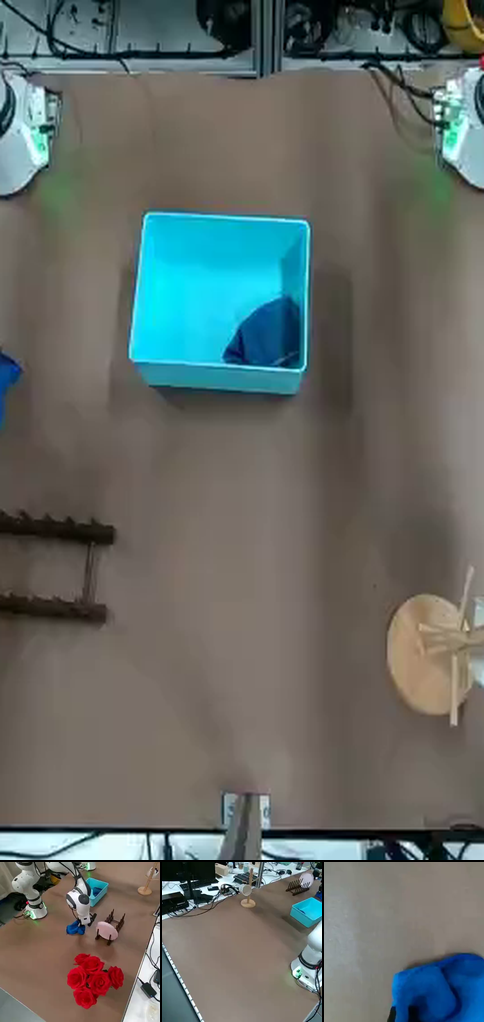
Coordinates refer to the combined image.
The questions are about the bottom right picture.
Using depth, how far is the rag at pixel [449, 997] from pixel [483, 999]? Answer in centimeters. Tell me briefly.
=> Just about 2.7 centimeters.
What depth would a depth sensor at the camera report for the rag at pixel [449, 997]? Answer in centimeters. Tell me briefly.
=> Approximately 14.1 centimeters.
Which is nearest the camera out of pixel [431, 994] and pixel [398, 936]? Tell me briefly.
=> Going with pixel [431, 994].
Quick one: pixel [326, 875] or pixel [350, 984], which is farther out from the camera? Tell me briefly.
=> Pixel [350, 984] sits farther back.
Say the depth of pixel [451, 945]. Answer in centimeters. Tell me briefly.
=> It's roughly 15.9 centimeters from the lens.
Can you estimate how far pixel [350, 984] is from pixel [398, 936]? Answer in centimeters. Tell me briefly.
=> roughly 7.9 centimeters
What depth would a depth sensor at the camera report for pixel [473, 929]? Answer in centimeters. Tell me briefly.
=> It's roughly 15.0 centimeters from the lens.
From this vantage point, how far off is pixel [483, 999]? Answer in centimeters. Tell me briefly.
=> Close to 13.9 centimeters.
